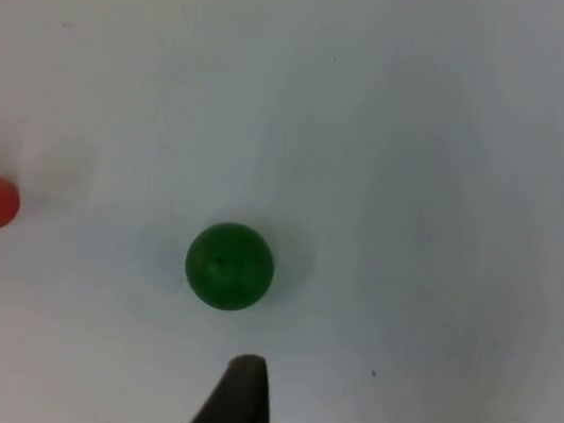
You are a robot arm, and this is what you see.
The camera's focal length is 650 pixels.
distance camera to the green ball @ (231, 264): 315 mm
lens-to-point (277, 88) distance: 378 mm
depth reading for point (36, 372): 346 mm
